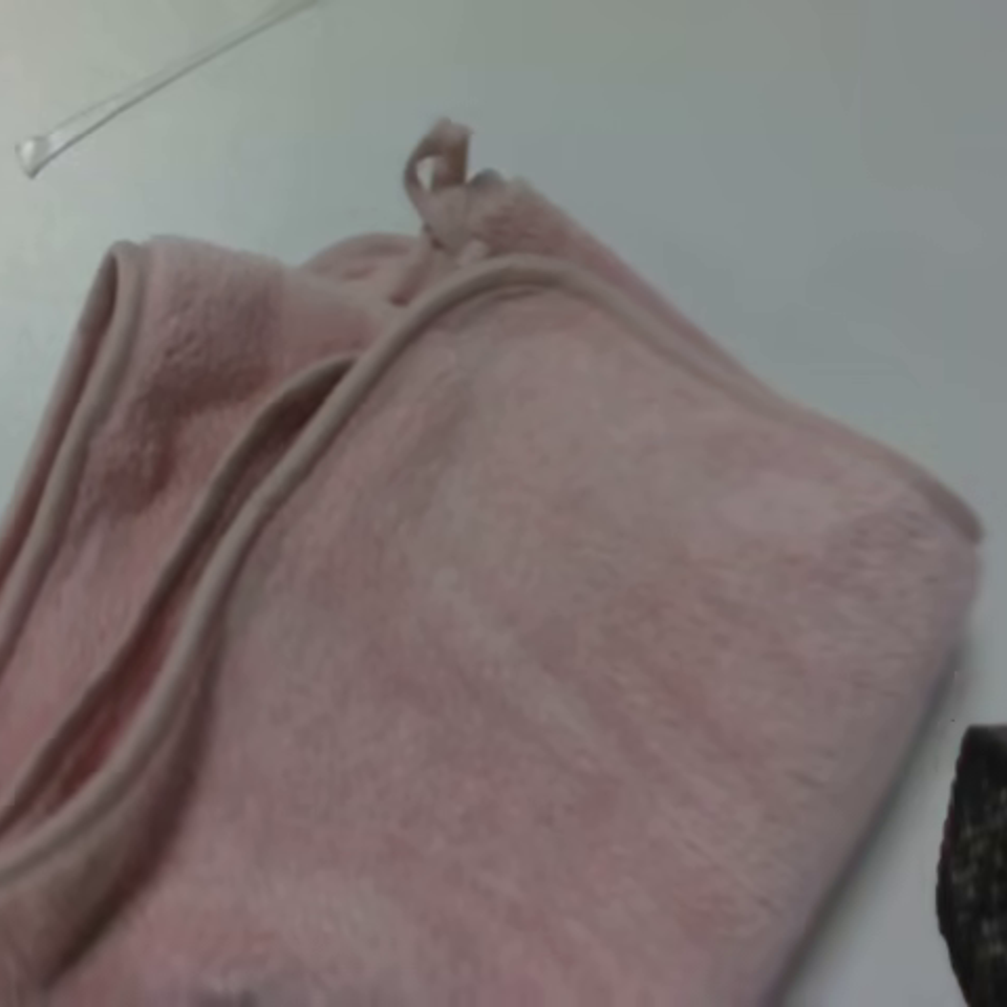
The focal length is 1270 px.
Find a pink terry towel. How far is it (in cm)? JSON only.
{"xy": [429, 640], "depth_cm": 26.6}
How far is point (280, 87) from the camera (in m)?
0.323
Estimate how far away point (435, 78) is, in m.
0.327
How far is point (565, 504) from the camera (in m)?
0.268
